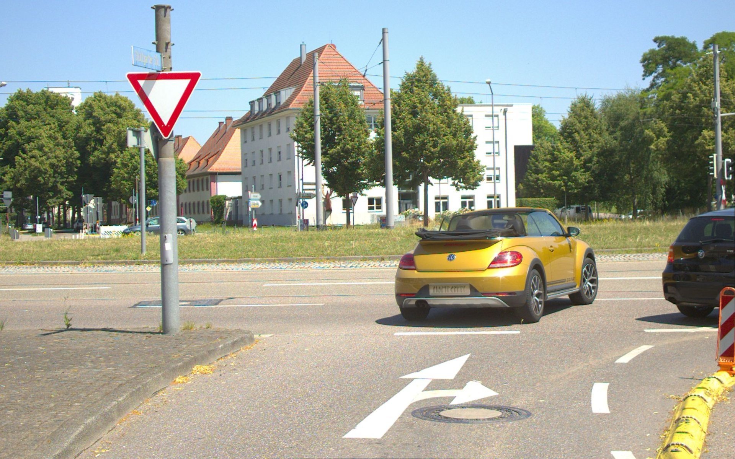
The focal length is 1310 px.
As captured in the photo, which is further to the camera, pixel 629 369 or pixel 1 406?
pixel 629 369

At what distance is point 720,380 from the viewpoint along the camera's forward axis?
1061cm

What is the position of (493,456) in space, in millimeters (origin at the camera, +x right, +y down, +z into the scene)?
(773, 1387, 7890)

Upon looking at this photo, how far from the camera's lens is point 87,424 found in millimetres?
8430

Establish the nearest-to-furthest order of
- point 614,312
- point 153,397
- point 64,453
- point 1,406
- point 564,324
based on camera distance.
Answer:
point 64,453
point 1,406
point 153,397
point 564,324
point 614,312

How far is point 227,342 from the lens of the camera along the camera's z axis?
45.0ft

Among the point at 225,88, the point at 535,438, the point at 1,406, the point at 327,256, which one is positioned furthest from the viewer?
the point at 327,256

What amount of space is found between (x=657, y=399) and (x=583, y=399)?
59 cm

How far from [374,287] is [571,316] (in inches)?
245

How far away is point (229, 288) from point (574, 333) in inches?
371

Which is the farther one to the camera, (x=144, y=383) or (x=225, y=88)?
(x=225, y=88)

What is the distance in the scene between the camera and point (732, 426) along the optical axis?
8852 millimetres

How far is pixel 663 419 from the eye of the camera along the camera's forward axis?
9153 mm

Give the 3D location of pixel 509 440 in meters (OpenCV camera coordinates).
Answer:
(0.92, 1.37, 8.38)

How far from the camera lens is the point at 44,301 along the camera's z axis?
21250mm

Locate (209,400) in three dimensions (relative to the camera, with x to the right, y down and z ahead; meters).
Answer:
(-1.22, 1.37, 10.28)

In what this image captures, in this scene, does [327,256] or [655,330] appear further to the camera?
[327,256]

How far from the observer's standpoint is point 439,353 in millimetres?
13394

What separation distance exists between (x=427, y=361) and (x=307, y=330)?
368cm

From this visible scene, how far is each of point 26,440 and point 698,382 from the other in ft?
18.7

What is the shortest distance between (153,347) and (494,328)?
4.60 metres

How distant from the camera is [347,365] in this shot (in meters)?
12.6

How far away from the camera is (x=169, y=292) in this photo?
22.6 m
